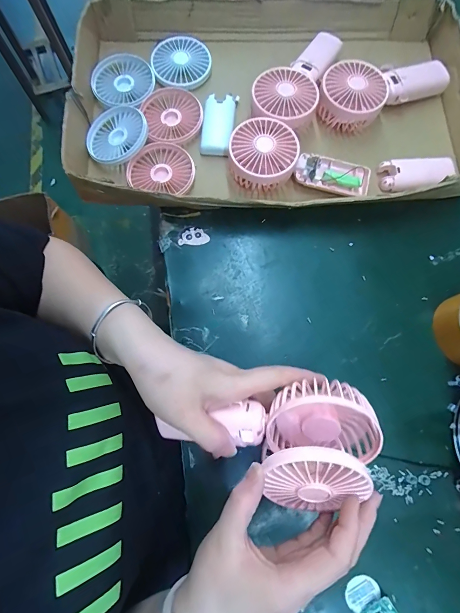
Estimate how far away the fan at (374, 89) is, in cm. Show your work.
Opposite edges: (319, 86), (447, 86)
Physical size ≈ 17.7 cm
Apparent size = 447 - 319 = 128 px
Focal length ≈ 310 px
Depth = focal length × physical size / apparent size = 310 × 17.7 / 128 = 42.9 cm
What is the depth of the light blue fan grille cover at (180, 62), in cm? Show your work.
Opposite edges: (150, 62), (211, 62)
Physical size ≈ 9.0 cm
Apparent size = 211 - 150 = 61 px
Depth = focal length × physical size / apparent size = 310 × 9.0 / 61 = 45.7 cm
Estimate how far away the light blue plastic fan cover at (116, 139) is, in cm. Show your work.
Opposite edges: (86, 136), (147, 136)
Physical size ≈ 8.3 cm
Apparent size = 147 - 86 = 61 px
Depth = focal length × physical size / apparent size = 310 × 8.3 / 61 = 42.2 cm
